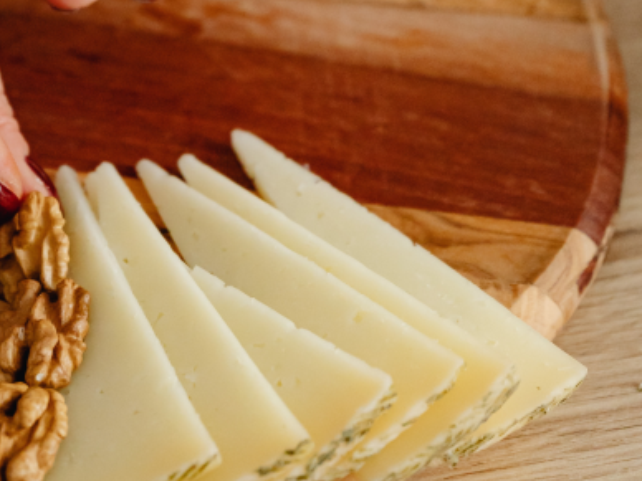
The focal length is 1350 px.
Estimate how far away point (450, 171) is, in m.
0.32
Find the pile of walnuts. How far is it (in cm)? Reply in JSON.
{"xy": [25, 359], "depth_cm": 28.1}
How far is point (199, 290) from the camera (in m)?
0.28
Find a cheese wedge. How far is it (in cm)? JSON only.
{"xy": [199, 369], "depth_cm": 27.1}
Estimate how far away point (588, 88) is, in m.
0.34
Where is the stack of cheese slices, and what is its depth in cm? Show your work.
Position in the image: (273, 346)
Endpoints: (90, 341), (581, 366)
Apparent size = sqrt((581 - 90)**2 + (366 - 341)**2) = 492 px
Actual size ~ 9.9 cm
Distance from the camera = focal length * actual size / apparent size = 1350 * 9.9 / 492 = 27.2 cm
